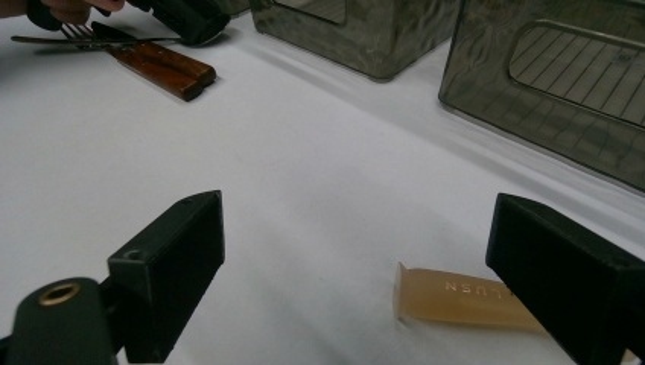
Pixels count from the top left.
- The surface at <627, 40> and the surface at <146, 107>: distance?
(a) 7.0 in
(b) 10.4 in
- b
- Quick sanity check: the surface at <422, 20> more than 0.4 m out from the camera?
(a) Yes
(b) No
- b
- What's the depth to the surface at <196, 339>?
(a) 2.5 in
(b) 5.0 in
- b
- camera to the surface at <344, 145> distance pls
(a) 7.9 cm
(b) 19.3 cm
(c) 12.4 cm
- b
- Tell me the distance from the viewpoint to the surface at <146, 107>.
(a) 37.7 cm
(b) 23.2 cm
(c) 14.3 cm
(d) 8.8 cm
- b
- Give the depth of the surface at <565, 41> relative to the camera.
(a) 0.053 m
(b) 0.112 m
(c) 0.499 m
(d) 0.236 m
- d
